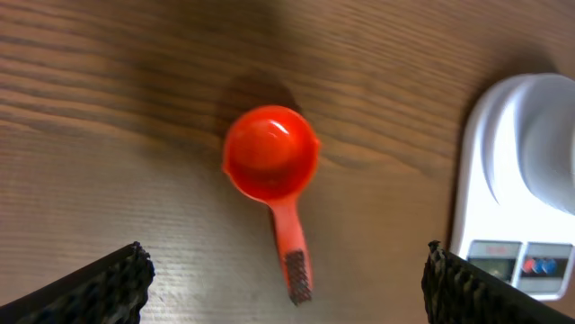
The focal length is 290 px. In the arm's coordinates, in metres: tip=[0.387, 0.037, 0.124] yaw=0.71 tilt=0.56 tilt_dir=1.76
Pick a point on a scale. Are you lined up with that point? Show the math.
Scale: at (514, 224)
Spot straight below the gripper: (236, 210)
Offset right in the picture ≈ 0.257 m
Offset up in the picture ≈ -0.018 m
Picture right, in the arm's axes = (cos(yaw), sin(yaw)) = (cos(0.71), sin(0.71)) = (0.758, 0.652)
Picture up, in the arm's axes = (-sin(yaw), cos(yaw)) = (-0.652, 0.758)
Move = offset right × picture right + offset up × picture up = 0.257 × (0.758, 0.652) + (-0.018) × (-0.652, 0.758) = (0.207, 0.154) m
New position = tip + move = (0.387, 0.037) + (0.207, 0.154) = (0.594, 0.191) m
Length of the move = √(0.207² + 0.154²) = 0.258 m
Lined up (within 0.02 m)? 0.258 ≥ 0.02, so no
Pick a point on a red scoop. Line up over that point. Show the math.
Red scoop: at (272, 143)
Spot straight below the gripper: (236, 210)
Offset right in the picture ≈ 0.024 m
Offset up in the picture ≈ 0.051 m
Picture right, in the arm's axes = (cos(yaw), sin(yaw)) = (cos(0.71), sin(0.71)) = (0.758, 0.652)
Picture up, in the arm's axes = (-sin(yaw), cos(yaw)) = (-0.652, 0.758)
Move = offset right × picture right + offset up × picture up = 0.024 × (0.758, 0.652) + 0.051 × (-0.652, 0.758) = (-0.015, 0.054) m
New position = tip + move = (0.387, 0.037) + (-0.015, 0.054) = (0.372, 0.091) m
Length of the move = √((-0.015)² + 0.054²) = 0.056 m
Lined up to begin with (within 0.02 m)? 0.056 ≥ 0.02, so no
